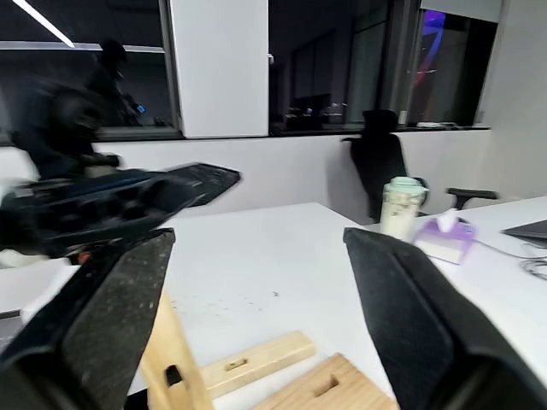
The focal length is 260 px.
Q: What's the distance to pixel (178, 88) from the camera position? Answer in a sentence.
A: Pixel (178, 88) has a depth from the camera of 128.8 cm.
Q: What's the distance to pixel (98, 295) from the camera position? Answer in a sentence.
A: Pixel (98, 295) has a depth from the camera of 6.0 cm.
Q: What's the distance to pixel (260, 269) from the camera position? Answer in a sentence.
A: Pixel (260, 269) has a depth from the camera of 54.0 cm.
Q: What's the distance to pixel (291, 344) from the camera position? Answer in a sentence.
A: Pixel (291, 344) has a depth from the camera of 34.6 cm.
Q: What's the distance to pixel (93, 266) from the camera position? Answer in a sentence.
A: Pixel (93, 266) has a depth from the camera of 6.7 cm.
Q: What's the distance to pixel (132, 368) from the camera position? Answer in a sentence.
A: Pixel (132, 368) has a depth from the camera of 7.1 cm.
